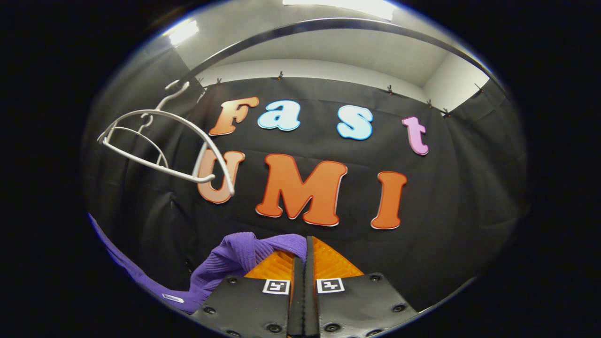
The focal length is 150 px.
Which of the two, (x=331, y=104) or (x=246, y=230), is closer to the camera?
(x=246, y=230)

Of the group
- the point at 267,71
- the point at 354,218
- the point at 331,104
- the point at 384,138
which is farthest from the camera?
the point at 267,71

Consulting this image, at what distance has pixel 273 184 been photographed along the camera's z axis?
0.662 metres

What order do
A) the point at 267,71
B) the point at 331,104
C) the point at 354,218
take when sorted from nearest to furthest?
1. the point at 354,218
2. the point at 331,104
3. the point at 267,71

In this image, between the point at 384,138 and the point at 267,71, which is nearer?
the point at 384,138

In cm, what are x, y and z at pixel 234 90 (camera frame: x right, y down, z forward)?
(-52.2, -71.8, 91.8)

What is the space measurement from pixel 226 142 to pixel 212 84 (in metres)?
0.879

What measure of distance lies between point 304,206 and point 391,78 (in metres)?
2.069

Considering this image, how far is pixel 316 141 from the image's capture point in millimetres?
718

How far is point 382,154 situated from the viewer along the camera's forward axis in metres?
0.662

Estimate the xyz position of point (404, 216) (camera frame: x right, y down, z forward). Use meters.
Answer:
(0.487, 0.237, 0.562)

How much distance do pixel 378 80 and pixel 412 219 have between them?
1.734 m

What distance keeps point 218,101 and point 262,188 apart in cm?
87.1

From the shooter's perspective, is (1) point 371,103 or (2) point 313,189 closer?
(2) point 313,189

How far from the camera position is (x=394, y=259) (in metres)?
0.500

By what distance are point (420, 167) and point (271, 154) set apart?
2.606ft

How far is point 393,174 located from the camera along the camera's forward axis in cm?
62.7

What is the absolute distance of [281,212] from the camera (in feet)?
2.043

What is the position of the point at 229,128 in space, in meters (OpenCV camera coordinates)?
(-0.437, -0.300, 0.801)

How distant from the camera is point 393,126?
2.315 feet

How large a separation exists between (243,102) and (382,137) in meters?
0.901

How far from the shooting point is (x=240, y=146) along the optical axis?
0.749 m

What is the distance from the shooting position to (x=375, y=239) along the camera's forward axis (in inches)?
21.51
